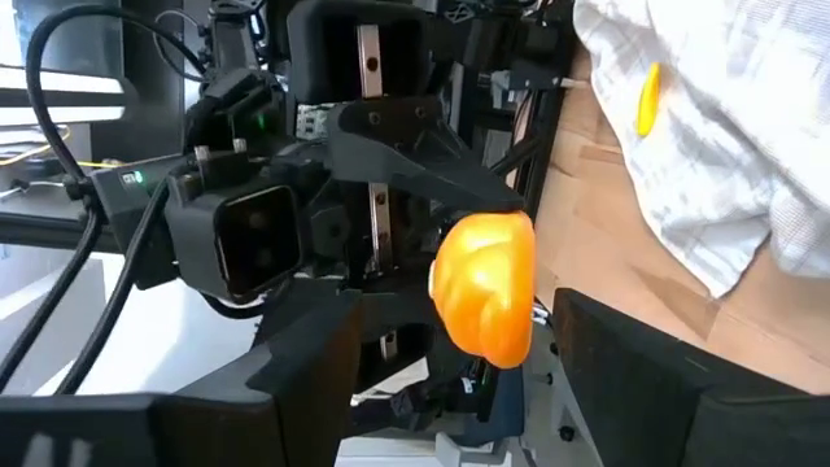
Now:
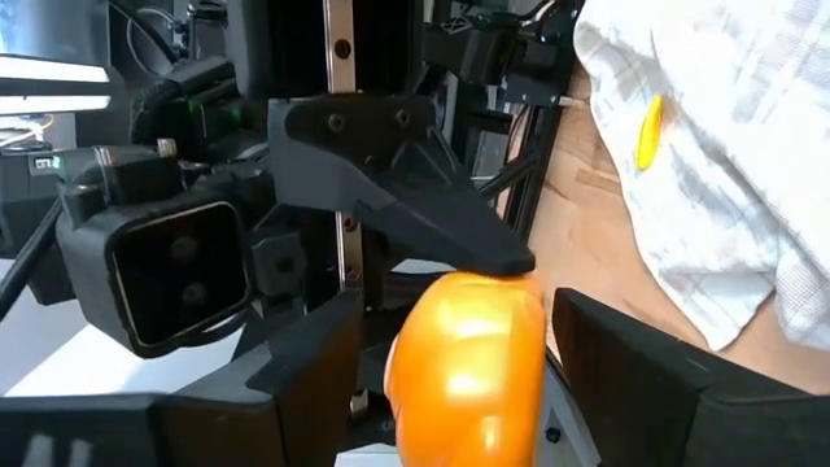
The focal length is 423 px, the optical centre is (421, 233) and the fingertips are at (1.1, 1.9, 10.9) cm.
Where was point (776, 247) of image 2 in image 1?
[769, 187]
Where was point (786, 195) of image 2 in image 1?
[775, 134]
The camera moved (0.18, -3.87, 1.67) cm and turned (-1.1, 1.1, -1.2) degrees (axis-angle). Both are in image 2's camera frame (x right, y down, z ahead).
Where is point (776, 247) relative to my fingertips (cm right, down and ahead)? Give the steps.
In image 1: (769, 187)
Lens distortion: small
Corrected for the turn = (769, 187) rotated by (1.1, -1.1, 1.2) degrees = (757, 187)
Shift in y = 187 - 247 = -60 px
Pixels from centre = 187 - 233 = -46 px
Depth = (focal length * move down - pixels from centre * move ahead) / shift = (423 * (-3.87) - (-46) * 1.67) / (-60) = (-1637.01 - (-76.82)) / (-60) = -1560.19 / (-60) = 26.0 cm
Right of the camera: about 22.1 cm
Down from the camera: about 0.8 cm
Offset = (right, down, depth) - fingertips = (22.1, 0.8, 26.0) - (1.1, 1.9, 10.9) = (21.0, -1.1, 15.1) cm
Would closing now pinch that exact spot? no
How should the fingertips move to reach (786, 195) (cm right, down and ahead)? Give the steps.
In image 1: (775, 134)
Lens distortion: small
Corrected for the turn = (775, 134) rotated by (1.1, -1.1, 1.2) degrees = (765, 134)
Shift in y = 134 - 195 = -61 px
Pixels from centre = 134 - 233 = -99 px
Depth = (focal length * move down - pixels from centre * move ahead) / shift = (423 * (-3.87) - (-99) * 1.67) / (-61) = (-1637.01 - (-165.33)) / (-61) = -1471.68 / (-61) = 24.1 cm
Right of the camera: about 21.1 cm
Down from the camera: about -2.3 cm
Offset = (right, down, depth) - fingertips = (21.1, -2.3, 24.1) - (1.1, 1.9, 10.9) = (20.0, -4.2, 13.2) cm
Would closing now pinch that exact spot? no
